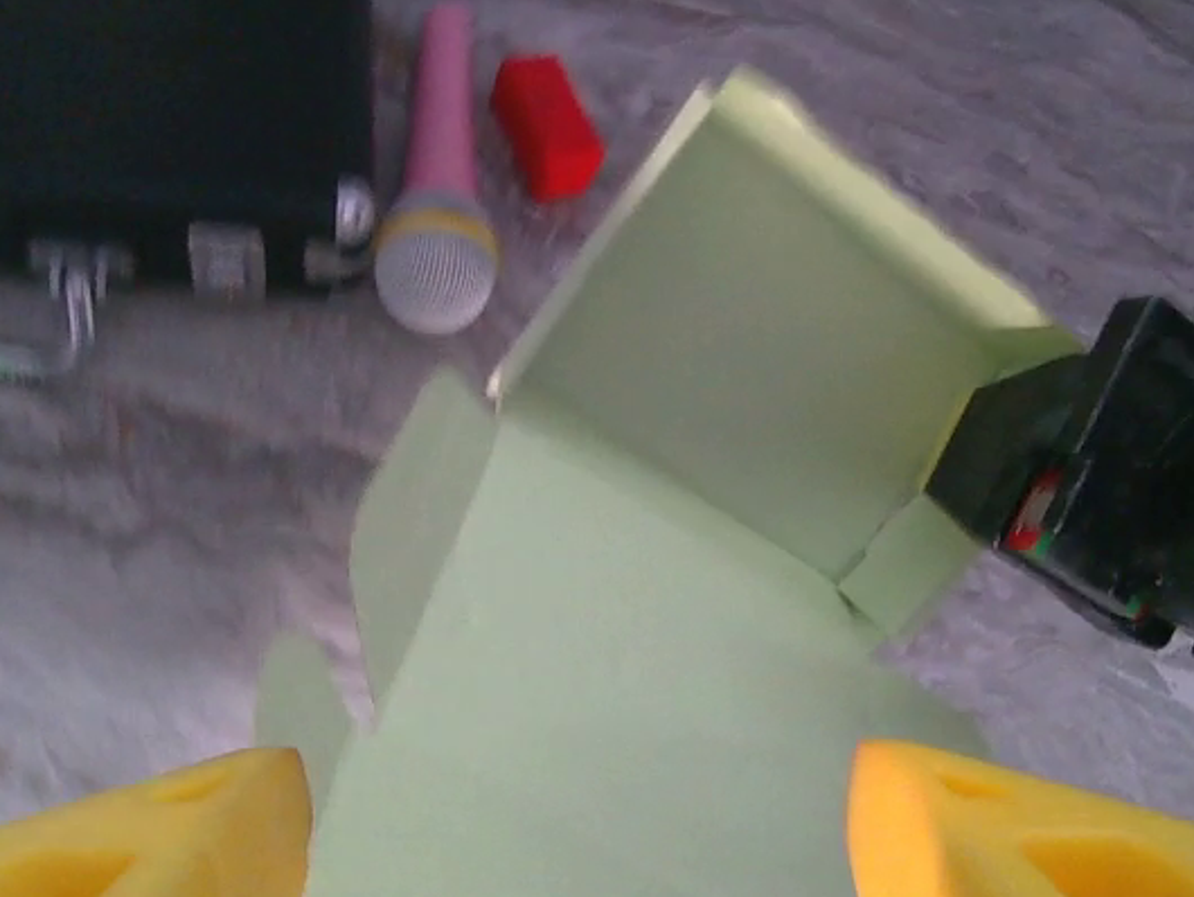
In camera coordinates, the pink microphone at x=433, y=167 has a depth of 0.37 m.
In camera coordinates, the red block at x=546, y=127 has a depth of 0.40 m.
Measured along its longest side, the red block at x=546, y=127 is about 0.07 m.
